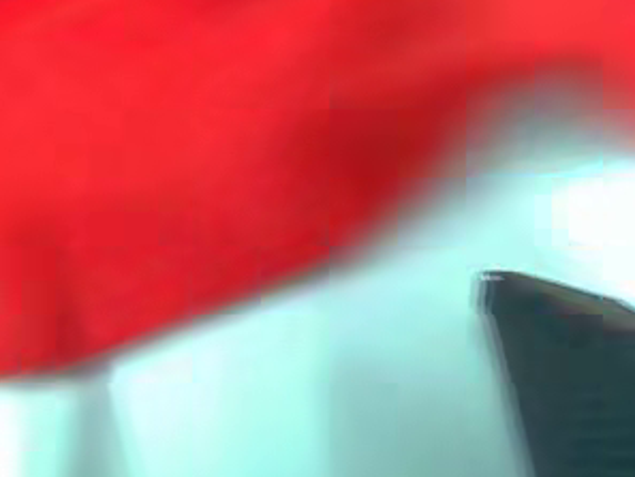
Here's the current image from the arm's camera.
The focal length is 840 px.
1. What's the camera depth reading for point (x=231, y=475)? Give it in meters. No need to be exact.
0.13 metres
2. In this picture, how far from the camera is point (x=116, y=441)? Give it in meters. No need to be exact.
0.13 metres
3. What's the distance from my viewpoint to point (x=229, y=22)? Give it in meters. No need to be exact.
0.14 metres
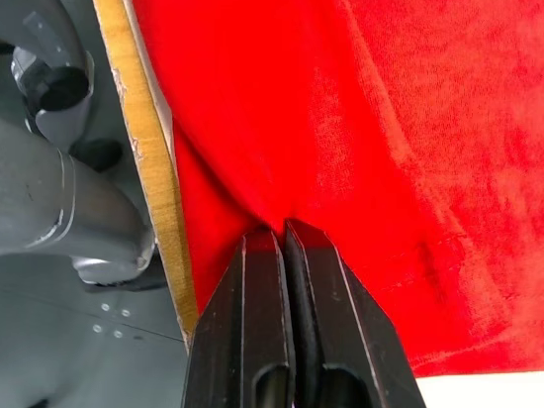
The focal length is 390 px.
4. What's the camera depth reading for point (x=259, y=208)? Give it in meters. No need to be exact.
0.09 metres
5. In this picture, how far from the camera is point (x=206, y=262)? Give it in meters. No need to be exact.
0.10 metres
6. What's the distance from my viewpoint to point (x=307, y=88)? Give it in meters. No need to be exact.
0.11 metres
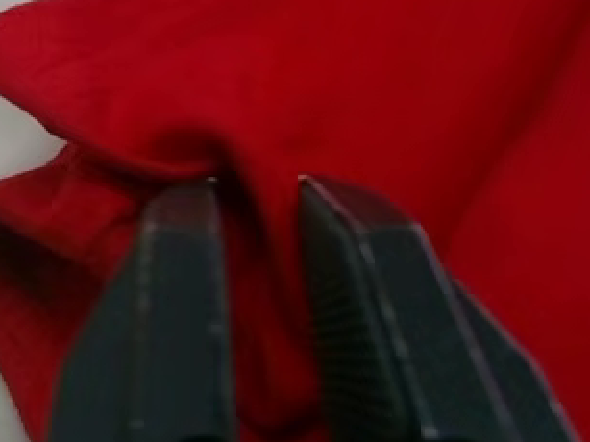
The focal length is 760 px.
7. What's the camera depth reading for point (x=8, y=310)? Give it in meters. No need to be exact.
0.10 metres
8. In this picture, how far from the camera is point (x=166, y=329)? Give it in meters. No need to be exact.
0.06 metres
9. What's the distance from my viewpoint to point (x=229, y=102)? Give it in meters. No need to be exact.
0.10 metres
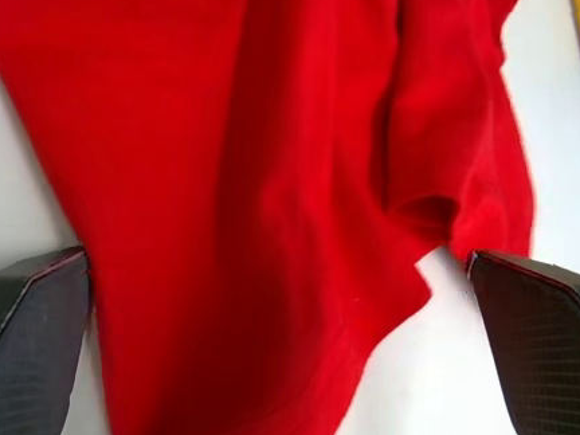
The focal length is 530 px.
10. What's the camera depth reading for point (x=249, y=215)? Give it in meters. No need to be exact.
0.11 metres
11. In this picture, how far from the camera is point (x=227, y=169)? Give it in meters. No need to be exact.
0.11 metres
12. What's the distance from my viewpoint to point (x=132, y=263)? Give it in meters. No need to be exact.
0.10 metres
